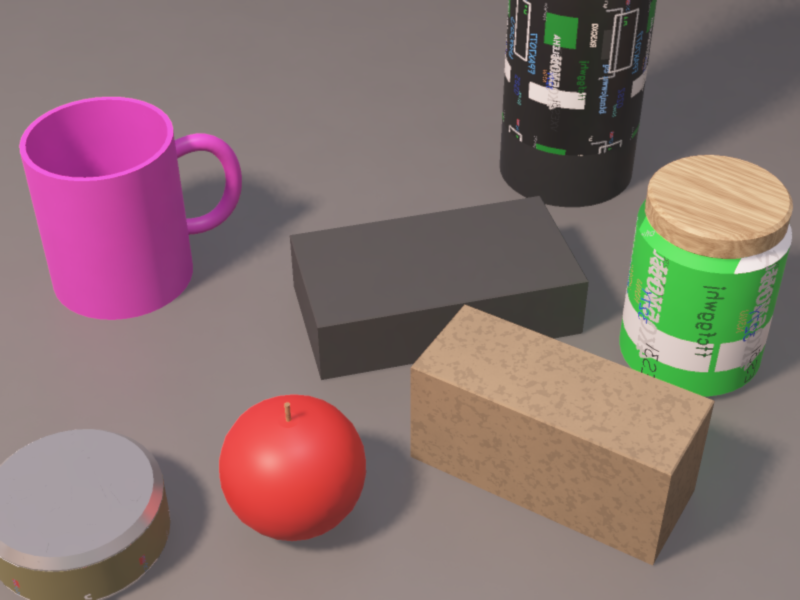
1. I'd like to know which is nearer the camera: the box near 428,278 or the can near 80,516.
It looks like the can is nearer.
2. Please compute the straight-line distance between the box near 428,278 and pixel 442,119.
Close to 22.6 centimeters.
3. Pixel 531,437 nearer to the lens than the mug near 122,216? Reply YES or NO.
YES
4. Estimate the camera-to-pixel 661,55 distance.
I'd say 94.7 centimeters.
